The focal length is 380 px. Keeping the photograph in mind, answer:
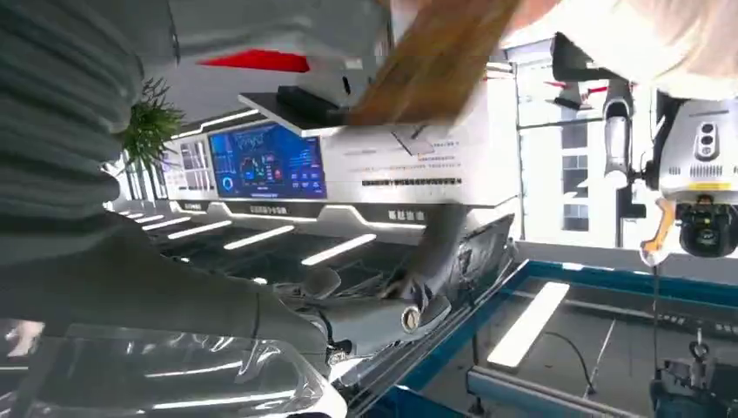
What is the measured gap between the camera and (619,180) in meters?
1.559

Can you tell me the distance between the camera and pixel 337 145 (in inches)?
254.21

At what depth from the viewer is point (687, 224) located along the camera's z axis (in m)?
1.523

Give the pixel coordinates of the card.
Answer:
[434,61]

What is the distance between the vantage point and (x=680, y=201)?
1.400 m

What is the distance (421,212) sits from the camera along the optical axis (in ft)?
18.889
